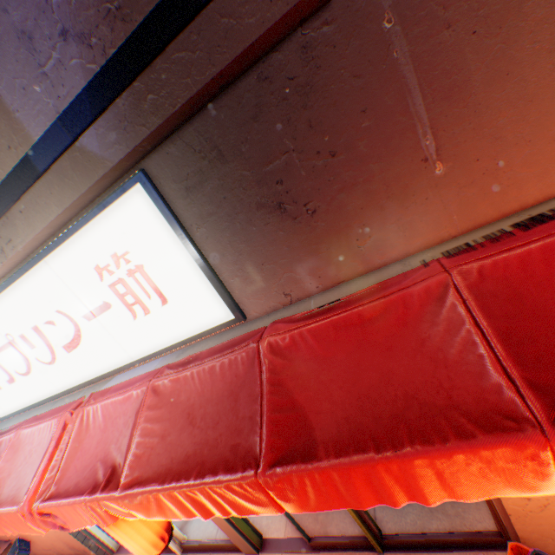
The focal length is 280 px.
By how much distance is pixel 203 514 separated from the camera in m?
1.85

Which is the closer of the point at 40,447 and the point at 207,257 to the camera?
the point at 207,257

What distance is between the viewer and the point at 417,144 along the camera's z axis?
1.77m

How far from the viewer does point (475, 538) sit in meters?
3.26

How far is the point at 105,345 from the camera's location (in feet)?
10.4

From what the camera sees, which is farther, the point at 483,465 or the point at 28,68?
the point at 28,68

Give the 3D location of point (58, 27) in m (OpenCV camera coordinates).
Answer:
(-1.30, -1.48, 1.65)

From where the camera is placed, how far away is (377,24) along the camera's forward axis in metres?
1.56

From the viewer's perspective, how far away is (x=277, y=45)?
66.4 inches

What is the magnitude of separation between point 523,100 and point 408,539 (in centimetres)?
481

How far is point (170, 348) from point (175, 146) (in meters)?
1.99

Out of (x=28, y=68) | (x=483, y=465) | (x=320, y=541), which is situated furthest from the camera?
(x=320, y=541)

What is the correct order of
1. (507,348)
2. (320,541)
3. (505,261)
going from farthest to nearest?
(320,541) → (505,261) → (507,348)

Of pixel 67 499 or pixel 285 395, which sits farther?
pixel 67 499

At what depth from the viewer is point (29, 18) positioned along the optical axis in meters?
1.66

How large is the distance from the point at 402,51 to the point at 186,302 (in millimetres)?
2451

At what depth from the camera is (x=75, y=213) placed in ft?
8.02

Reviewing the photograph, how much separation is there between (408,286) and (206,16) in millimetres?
1889

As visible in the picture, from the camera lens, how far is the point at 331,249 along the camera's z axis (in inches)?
86.0

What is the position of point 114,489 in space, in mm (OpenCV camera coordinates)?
(-1246, 1616, 2115)

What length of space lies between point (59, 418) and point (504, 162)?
15.8 feet

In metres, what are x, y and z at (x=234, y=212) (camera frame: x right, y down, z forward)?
(-0.34, -0.52, 2.22)

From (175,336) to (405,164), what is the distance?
256 cm
